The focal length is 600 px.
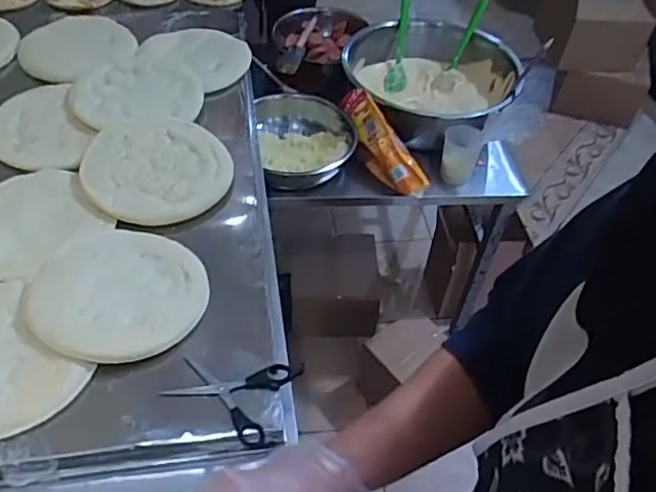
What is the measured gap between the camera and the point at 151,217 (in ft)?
2.655

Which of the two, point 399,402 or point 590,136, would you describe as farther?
point 590,136

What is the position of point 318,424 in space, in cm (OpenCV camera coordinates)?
(-2.5, 44.9, 150.7)

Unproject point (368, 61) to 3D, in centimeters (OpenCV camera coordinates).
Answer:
(9.8, -44.5, 144.3)

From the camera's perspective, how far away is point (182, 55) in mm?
1072

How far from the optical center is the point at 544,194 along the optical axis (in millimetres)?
2156

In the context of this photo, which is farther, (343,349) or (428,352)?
(343,349)

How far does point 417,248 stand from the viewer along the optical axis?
6.217ft

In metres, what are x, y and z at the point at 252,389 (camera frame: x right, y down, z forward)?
(-0.081, 0.154, 0.645)

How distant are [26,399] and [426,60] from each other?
118.5cm

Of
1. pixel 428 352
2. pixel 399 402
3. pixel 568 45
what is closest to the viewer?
pixel 399 402

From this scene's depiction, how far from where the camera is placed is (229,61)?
1.092 meters

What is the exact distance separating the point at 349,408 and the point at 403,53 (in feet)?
2.972

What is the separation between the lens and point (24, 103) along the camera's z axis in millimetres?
944

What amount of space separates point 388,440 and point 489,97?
45.43 inches

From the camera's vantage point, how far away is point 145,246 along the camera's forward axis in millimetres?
761

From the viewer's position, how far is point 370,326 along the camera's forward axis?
1.655 meters

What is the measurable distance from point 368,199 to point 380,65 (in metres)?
0.416

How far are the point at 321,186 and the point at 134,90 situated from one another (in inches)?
15.82

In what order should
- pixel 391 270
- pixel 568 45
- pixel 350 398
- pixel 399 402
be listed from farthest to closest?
pixel 568 45 > pixel 391 270 > pixel 350 398 > pixel 399 402

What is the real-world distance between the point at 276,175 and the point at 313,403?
65.7 cm

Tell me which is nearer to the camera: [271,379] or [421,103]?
[271,379]

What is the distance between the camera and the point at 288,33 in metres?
1.550
